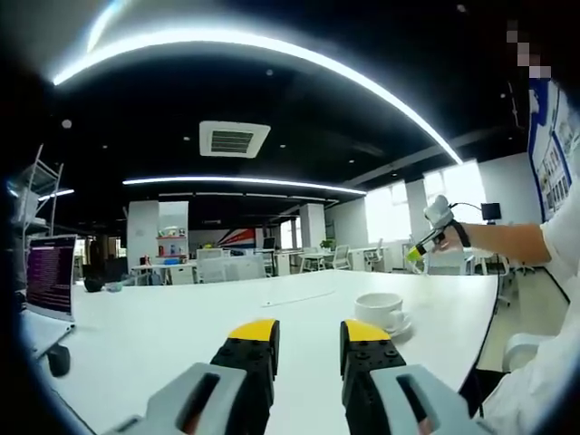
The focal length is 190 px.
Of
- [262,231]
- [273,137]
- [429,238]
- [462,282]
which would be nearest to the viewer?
[429,238]

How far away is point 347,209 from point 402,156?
127.92 inches

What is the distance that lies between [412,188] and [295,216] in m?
3.714

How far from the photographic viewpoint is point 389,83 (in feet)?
5.356

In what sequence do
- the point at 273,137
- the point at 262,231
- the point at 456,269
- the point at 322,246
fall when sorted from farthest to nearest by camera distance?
the point at 262,231
the point at 322,246
the point at 273,137
the point at 456,269

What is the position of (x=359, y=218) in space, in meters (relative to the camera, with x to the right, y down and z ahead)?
(1.852, -0.553, 6.256)

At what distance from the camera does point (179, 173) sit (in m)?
3.263

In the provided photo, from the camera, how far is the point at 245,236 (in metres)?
5.620

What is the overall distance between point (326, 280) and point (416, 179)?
4.812 m

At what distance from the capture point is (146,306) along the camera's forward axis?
0.483 m

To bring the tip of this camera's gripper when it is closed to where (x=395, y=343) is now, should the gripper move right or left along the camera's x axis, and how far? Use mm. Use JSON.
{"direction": "right", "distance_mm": 173}

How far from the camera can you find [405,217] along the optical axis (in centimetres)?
487.5

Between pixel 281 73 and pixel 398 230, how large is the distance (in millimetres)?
4930

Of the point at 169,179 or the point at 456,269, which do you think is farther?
the point at 169,179

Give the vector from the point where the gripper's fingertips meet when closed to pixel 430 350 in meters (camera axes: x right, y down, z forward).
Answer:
(0.217, 0.144, 0.103)

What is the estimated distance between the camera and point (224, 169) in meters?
3.585

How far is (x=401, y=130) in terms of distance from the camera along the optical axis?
8.559ft

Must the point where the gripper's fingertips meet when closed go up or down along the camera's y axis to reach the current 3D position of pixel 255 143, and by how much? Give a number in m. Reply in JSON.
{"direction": "up", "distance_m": 1.387}

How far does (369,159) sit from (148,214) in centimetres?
583.7

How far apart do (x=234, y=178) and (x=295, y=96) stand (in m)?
2.446

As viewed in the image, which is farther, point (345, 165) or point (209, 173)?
point (345, 165)

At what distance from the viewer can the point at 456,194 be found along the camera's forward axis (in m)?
3.386

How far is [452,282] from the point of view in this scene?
0.583 metres

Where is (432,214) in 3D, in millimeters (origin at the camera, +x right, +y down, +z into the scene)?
(338, -55, 422)

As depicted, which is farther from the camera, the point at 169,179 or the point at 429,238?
the point at 169,179

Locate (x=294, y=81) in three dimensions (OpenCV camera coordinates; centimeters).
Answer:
(-10.5, -175.1, 165.4)

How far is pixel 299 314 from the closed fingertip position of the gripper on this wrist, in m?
0.423
